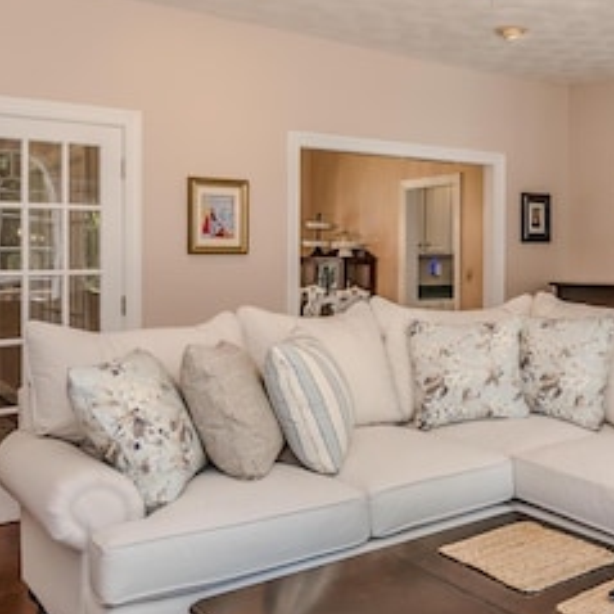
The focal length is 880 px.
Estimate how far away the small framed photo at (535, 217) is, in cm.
637.5
